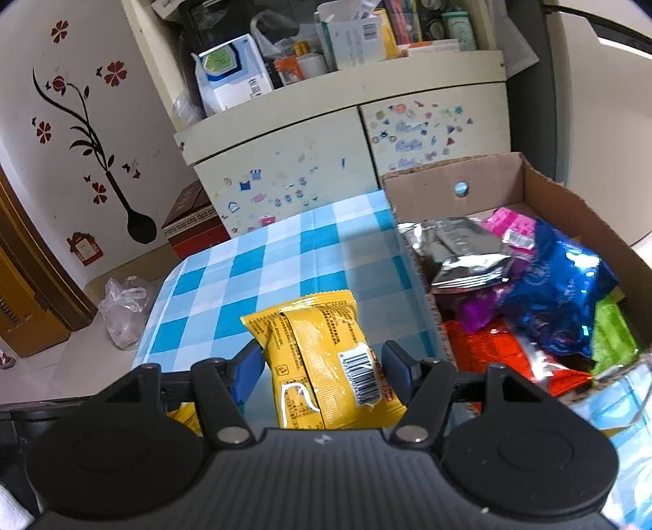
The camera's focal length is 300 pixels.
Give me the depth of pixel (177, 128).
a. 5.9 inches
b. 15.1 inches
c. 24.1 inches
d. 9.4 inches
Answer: b
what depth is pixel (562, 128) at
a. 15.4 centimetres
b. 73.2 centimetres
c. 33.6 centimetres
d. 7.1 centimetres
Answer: c
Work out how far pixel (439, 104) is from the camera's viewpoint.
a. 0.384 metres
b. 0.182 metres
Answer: a
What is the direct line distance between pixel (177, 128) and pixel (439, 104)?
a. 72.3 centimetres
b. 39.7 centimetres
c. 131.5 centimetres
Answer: b
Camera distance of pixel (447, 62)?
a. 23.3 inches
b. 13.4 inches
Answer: b
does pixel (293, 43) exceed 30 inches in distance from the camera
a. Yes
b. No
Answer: b
